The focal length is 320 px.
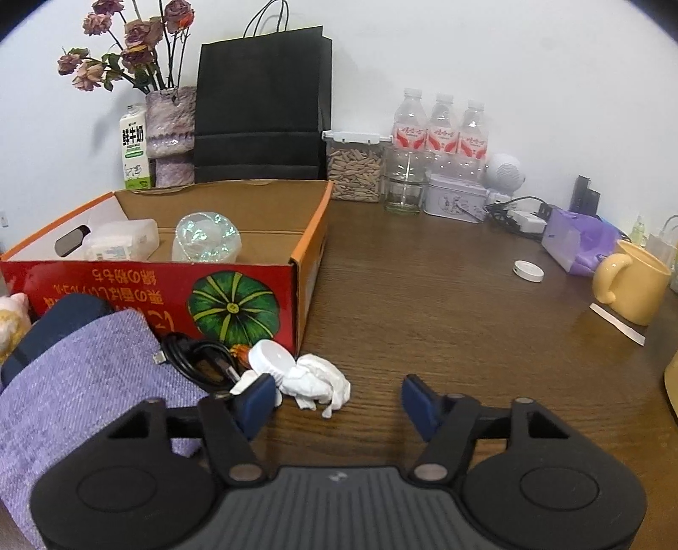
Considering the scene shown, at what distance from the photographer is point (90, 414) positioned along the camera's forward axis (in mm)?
112

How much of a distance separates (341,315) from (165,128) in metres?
0.555

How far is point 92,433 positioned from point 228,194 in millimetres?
329

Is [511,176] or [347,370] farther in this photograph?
[511,176]

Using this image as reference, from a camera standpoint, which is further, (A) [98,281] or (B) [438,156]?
(B) [438,156]

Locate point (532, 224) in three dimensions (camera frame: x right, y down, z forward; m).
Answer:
(0.350, -0.147, 0.486)

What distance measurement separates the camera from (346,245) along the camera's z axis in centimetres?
37.2

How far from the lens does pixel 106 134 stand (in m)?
0.610

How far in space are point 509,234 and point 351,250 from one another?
0.298 meters

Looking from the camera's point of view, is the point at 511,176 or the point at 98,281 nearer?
the point at 98,281

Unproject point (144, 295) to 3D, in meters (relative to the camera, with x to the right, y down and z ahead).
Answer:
(-0.128, -0.007, 0.177)

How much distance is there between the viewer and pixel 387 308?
0.265 meters

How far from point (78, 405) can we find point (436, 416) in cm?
16.3

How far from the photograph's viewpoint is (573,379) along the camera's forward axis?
195 millimetres

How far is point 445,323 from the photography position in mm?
251

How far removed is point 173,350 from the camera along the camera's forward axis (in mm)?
173

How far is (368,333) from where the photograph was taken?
235 millimetres

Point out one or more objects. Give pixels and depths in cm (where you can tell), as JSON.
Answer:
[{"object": "coiled black cable", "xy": [199, 356]}, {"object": "iridescent crinkled wrap", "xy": [208, 237], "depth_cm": 25.5}, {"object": "translucent plastic container", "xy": [123, 241], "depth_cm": 28.8}]
